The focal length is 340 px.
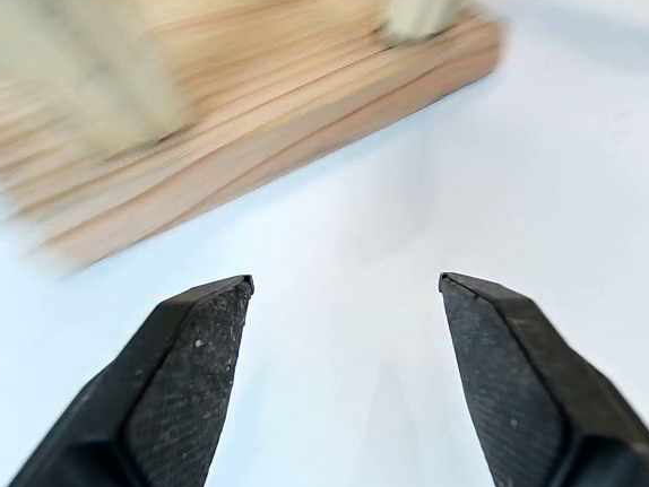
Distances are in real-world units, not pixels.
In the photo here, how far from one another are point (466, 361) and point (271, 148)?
0.424 ft

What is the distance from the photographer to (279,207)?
0.16 metres

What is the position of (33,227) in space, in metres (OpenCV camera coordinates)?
(-0.117, -0.006, 0.141)

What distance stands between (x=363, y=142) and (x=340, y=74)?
1.44 inches

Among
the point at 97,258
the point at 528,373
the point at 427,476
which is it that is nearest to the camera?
the point at 528,373

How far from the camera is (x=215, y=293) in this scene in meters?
0.08

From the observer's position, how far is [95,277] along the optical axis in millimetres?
141

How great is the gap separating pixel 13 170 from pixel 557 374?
20.7 centimetres

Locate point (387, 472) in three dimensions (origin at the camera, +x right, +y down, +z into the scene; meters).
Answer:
(0.019, 0.071, 0.103)

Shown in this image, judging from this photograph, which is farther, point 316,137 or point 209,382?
point 316,137

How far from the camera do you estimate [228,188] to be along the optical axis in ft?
0.54

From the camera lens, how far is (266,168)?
0.17 meters

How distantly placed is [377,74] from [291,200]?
8.4 centimetres

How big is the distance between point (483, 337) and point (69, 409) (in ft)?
0.25

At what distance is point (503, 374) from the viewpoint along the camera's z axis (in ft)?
0.21

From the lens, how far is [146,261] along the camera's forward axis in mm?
146

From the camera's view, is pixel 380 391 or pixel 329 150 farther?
pixel 329 150

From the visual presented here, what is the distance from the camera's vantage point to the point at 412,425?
11.0 centimetres

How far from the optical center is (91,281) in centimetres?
14.0

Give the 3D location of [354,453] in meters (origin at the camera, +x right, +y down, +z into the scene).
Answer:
(0.009, 0.067, 0.105)

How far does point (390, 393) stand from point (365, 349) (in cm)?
1.7

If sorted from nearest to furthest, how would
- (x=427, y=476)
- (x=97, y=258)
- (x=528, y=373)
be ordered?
(x=528, y=373) < (x=427, y=476) < (x=97, y=258)
